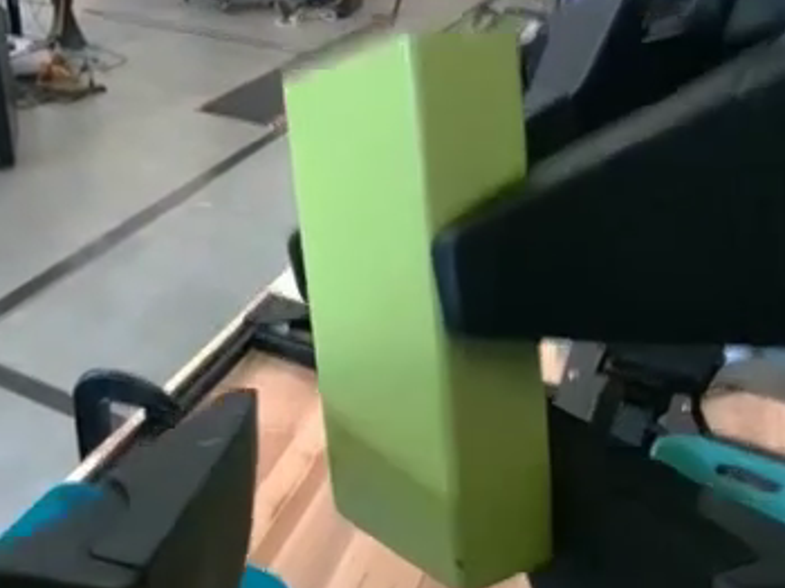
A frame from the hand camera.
**Need depth of the oblong yellow-green block from the camera. Measure in cm. Answer in a sentence.**
I'd estimate 8.5 centimeters.

**You're looking through the wrist camera. How would you move to aim straight at the oblong yellow-green block in cm? Tell me briefly.**
Roughly 0.4 centimeters right and 1.7 centimeters up.

